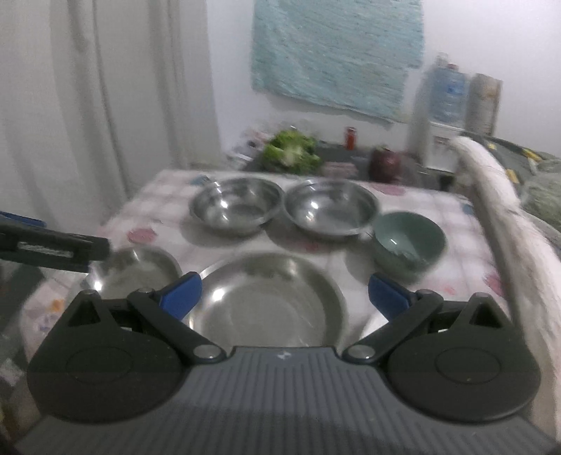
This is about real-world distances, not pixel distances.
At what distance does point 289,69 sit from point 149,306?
6.975ft

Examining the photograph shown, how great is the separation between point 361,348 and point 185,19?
1921 mm

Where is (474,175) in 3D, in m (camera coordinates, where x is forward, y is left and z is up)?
(0.531, -0.478, 0.095)

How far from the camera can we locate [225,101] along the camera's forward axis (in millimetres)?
1737

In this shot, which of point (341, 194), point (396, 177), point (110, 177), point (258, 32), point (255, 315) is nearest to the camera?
point (255, 315)

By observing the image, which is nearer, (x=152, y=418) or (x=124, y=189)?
(x=152, y=418)

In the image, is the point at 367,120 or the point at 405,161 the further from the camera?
the point at 367,120

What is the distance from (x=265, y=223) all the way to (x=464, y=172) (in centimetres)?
59.8

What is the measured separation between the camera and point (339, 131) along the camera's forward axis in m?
2.048

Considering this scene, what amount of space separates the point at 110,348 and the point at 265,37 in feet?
7.345

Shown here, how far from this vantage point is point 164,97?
147.9cm

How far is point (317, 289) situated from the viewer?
31.3 cm

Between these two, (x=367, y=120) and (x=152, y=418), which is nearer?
(x=152, y=418)

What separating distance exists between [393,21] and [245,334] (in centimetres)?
208.6

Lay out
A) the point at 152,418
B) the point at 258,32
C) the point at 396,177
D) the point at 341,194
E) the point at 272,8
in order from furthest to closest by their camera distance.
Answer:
the point at 258,32 → the point at 272,8 → the point at 396,177 → the point at 341,194 → the point at 152,418

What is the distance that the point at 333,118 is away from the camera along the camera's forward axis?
200.5 centimetres

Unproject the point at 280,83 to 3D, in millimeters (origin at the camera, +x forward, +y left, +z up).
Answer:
(1923, 30, 1041)

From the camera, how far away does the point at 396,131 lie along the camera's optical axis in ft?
6.240

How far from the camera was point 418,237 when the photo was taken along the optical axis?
367 mm

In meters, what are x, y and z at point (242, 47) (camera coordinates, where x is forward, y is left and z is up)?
(1.748, 0.330, 1.309)

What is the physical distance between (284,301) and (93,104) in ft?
4.302

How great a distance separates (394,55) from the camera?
5.122ft

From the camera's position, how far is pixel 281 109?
209.6cm
